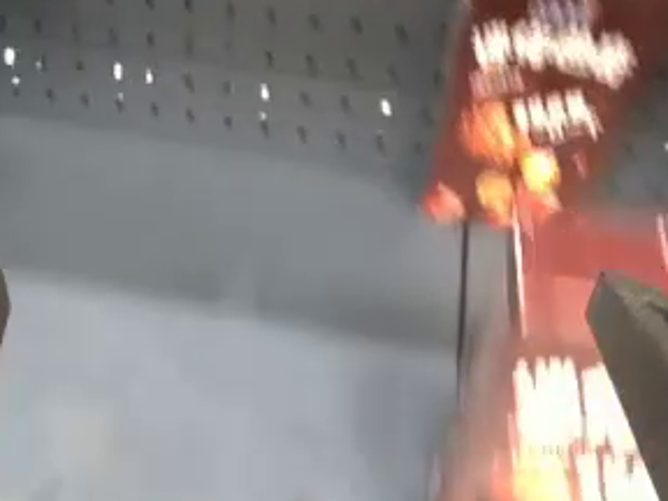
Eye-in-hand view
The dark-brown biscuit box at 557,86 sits 430 mm from the camera.
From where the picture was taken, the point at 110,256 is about 403 mm away.
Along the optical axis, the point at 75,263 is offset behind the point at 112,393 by 62 mm.
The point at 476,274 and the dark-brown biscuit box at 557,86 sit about 108 mm from each other.
